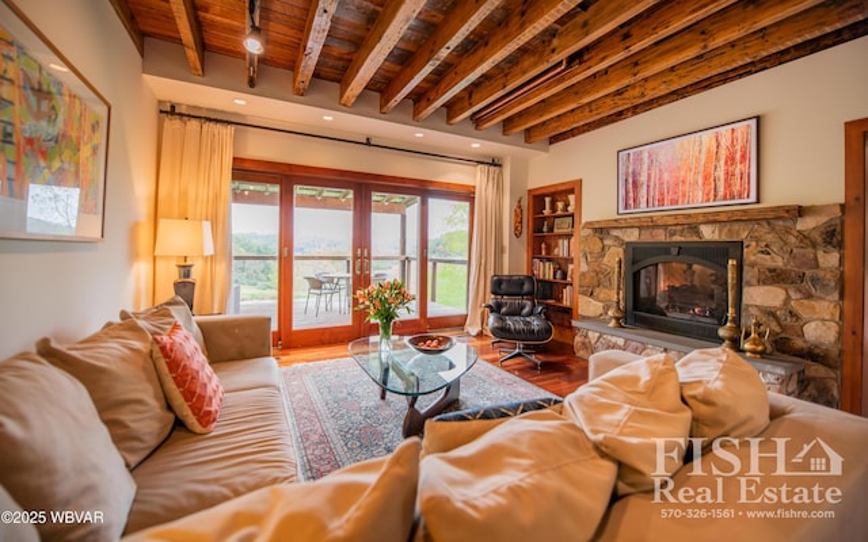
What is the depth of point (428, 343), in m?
2.66
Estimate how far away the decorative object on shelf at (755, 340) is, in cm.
255.3
